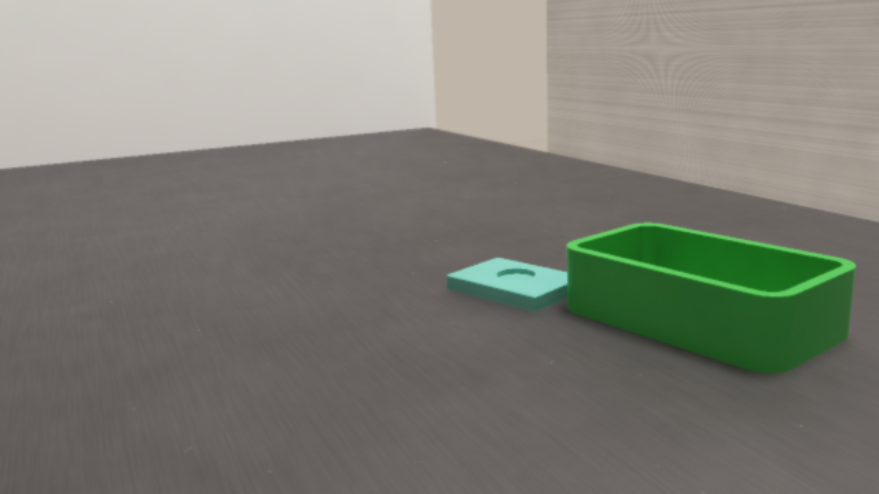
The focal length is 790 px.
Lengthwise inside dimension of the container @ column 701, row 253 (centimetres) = 10.9
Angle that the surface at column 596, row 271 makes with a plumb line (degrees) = 0
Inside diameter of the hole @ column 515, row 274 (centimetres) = 2.2
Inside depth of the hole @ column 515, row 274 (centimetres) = 0.3
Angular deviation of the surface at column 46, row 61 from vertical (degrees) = 0
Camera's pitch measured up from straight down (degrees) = 75
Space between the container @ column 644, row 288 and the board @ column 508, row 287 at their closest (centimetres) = 0.6
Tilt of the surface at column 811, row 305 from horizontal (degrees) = 90
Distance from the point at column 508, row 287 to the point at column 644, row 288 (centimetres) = 8.0
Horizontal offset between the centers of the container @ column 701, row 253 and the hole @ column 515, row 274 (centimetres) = 10.1
